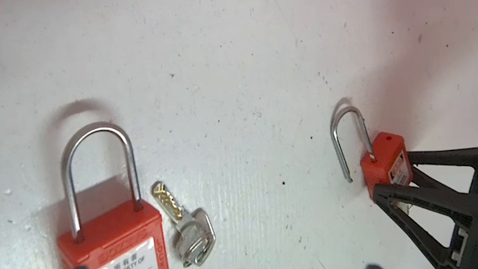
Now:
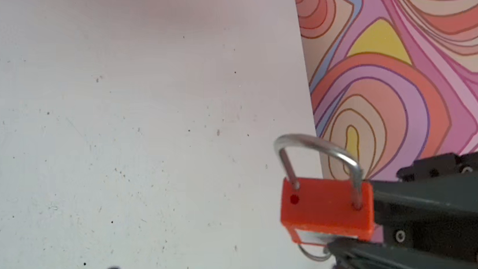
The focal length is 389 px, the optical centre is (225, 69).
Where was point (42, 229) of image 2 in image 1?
[246, 140]
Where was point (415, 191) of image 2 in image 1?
moved
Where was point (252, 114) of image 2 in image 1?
[455, 19]
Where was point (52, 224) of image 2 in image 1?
[255, 134]
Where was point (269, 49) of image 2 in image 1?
out of view
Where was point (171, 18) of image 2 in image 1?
out of view
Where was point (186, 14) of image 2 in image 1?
out of view
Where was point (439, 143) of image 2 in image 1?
out of view
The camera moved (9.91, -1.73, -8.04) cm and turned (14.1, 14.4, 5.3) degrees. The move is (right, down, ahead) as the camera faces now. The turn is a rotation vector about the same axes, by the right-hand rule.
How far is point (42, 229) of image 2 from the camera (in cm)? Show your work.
Same point in image 1: (246, 140)
Lens distortion: small, but non-square pixels can throw off triangulation
Depth: about 28.7 cm
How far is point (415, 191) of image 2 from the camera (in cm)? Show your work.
Same point in image 1: it moved, so can't triangulate
Depth: about 18.9 cm
